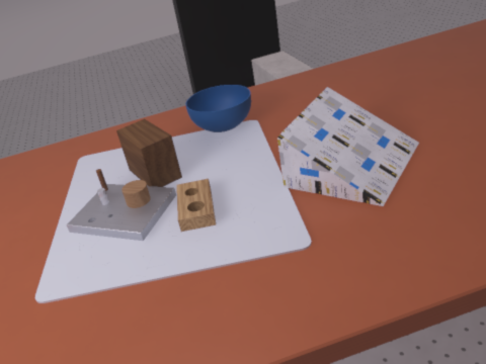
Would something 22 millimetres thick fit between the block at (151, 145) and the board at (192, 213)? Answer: Yes
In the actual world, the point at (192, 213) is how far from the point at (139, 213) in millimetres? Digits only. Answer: 73
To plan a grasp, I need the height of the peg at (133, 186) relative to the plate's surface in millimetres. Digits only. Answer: 21
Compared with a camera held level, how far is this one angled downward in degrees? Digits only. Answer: 32
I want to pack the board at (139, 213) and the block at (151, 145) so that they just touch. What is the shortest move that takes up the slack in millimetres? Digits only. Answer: 4
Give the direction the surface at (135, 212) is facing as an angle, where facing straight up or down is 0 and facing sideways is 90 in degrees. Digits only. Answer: 1
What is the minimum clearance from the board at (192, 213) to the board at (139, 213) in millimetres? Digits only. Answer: 5
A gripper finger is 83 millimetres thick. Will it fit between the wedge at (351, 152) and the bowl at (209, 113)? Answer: Yes
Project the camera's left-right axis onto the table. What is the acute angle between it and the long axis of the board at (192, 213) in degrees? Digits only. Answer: 82
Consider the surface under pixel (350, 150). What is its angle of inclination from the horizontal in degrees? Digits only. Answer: 30
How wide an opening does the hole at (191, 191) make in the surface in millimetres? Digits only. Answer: 17
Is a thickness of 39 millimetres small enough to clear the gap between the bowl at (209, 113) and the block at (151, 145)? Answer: Yes
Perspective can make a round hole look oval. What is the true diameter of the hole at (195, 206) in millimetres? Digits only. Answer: 21
